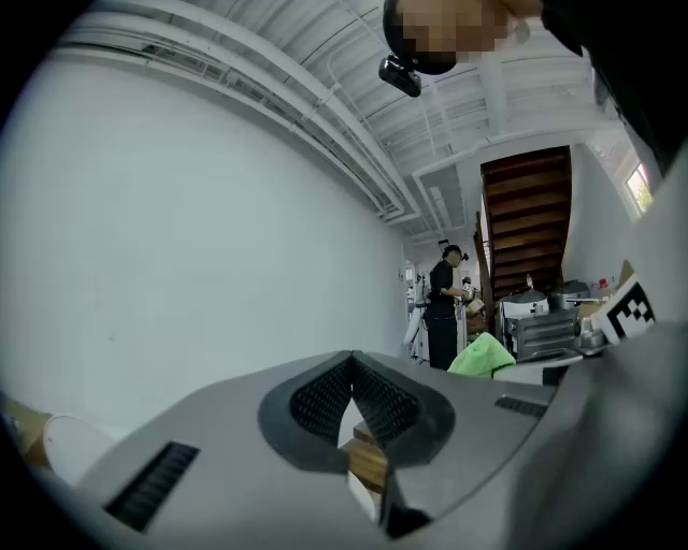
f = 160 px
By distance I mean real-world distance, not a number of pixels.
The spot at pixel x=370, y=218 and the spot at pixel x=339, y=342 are 149.4 centimeters apart.
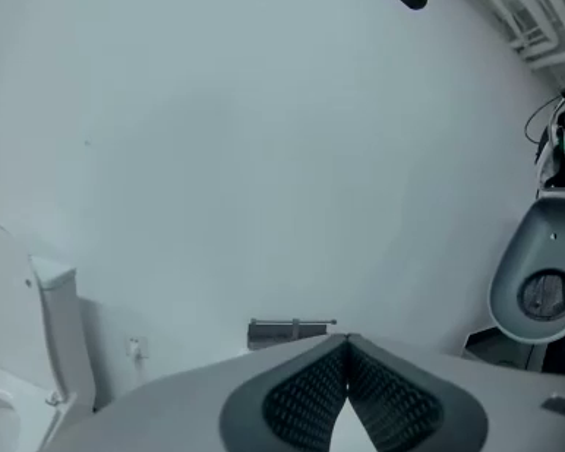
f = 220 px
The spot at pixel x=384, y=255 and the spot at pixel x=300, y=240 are 33.4 centimeters apart.
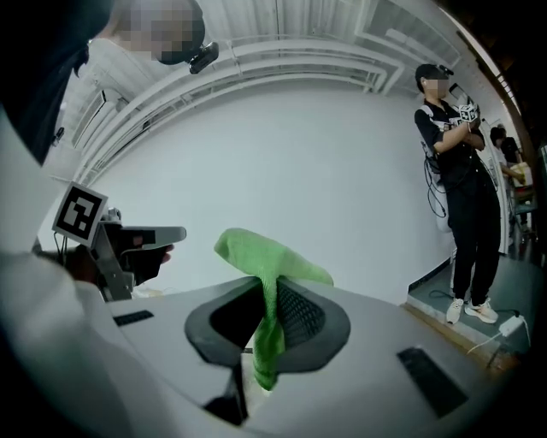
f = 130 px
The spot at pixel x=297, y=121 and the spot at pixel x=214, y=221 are 114.5 centimeters apart.
